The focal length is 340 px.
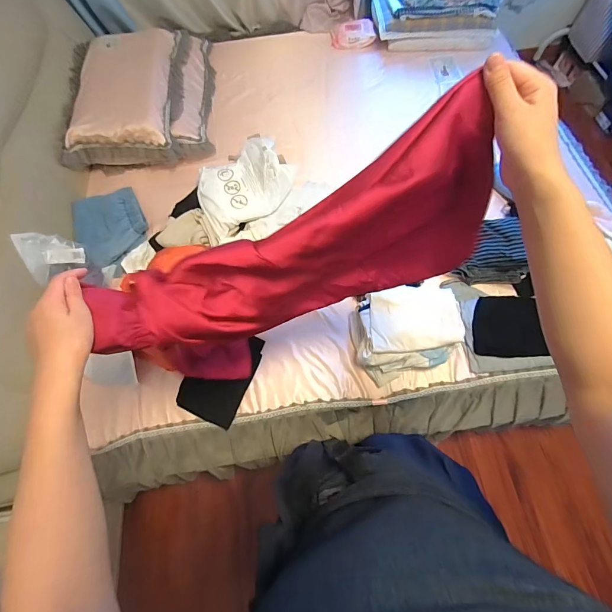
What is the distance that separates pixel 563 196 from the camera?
1.015ft

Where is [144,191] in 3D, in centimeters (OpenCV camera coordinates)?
(-64.5, -46.2, 131.2)

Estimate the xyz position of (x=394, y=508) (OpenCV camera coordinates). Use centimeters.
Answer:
(7.4, 16.6, 31.0)

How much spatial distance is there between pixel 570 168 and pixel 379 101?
782 millimetres

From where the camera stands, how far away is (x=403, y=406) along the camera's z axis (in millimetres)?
1084

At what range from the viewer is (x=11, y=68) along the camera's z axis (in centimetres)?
106.0

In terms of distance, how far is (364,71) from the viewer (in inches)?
56.65

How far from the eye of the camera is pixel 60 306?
402 millimetres

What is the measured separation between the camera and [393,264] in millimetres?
569

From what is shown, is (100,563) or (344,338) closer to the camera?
(100,563)

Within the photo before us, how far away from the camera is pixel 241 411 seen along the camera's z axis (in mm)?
1037

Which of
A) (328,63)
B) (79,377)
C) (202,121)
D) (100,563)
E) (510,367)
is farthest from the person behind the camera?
(328,63)

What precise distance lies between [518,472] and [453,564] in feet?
4.537

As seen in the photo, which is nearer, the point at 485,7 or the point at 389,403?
the point at 389,403

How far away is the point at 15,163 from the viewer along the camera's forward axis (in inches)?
44.40

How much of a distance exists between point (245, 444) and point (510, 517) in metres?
1.028

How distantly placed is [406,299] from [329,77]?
3.654 ft

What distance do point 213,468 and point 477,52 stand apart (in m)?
1.929

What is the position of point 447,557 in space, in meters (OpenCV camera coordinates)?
(0.096, 0.169, 0.258)

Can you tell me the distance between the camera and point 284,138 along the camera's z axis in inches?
53.23

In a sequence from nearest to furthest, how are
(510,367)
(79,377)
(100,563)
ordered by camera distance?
(100,563), (79,377), (510,367)

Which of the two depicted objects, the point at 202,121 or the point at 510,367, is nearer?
the point at 510,367

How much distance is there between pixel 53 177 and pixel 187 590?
1.643 m
